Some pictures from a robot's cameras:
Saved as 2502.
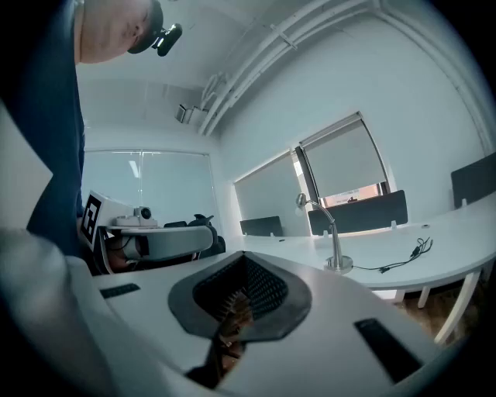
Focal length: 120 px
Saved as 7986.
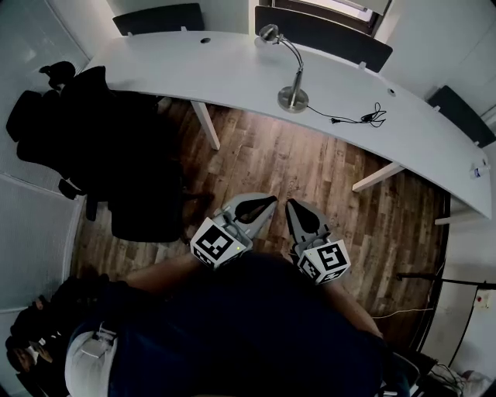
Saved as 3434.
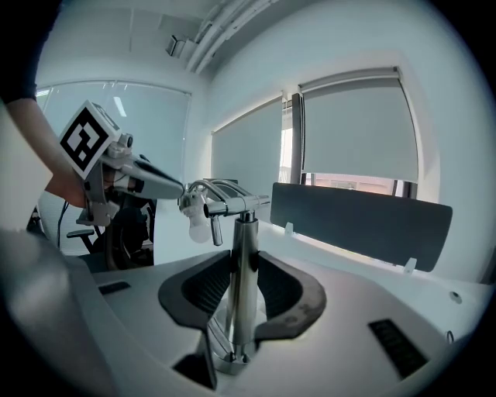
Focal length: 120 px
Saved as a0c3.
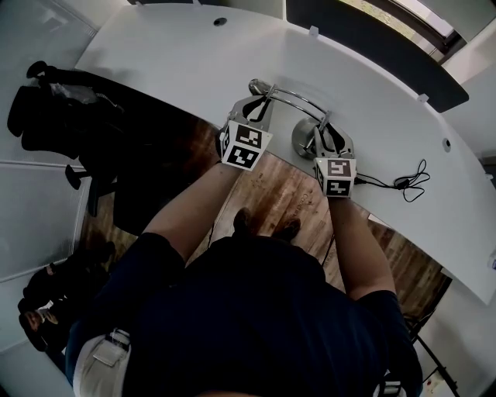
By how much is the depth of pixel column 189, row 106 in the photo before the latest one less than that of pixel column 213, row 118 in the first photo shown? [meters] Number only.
0.45
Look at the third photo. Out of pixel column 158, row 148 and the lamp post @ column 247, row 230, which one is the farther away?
pixel column 158, row 148
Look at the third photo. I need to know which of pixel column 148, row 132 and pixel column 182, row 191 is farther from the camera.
pixel column 148, row 132
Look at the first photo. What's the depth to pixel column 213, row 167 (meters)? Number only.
2.12
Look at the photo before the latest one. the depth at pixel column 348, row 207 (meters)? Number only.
0.36
